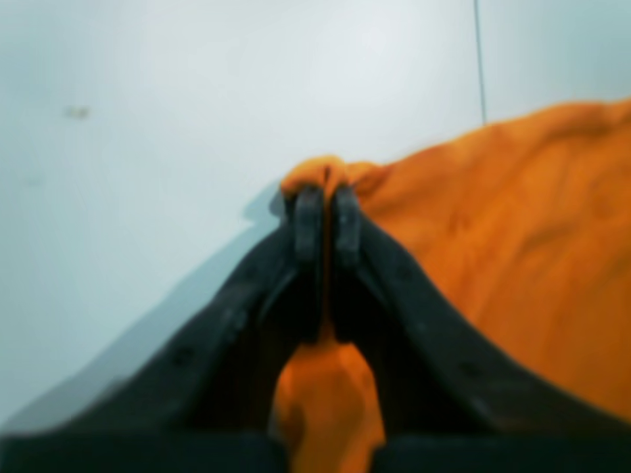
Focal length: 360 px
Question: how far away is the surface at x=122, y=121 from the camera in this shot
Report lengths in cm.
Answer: Roughly 11 cm

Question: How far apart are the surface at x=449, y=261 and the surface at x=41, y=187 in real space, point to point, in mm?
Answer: Roughly 142 mm

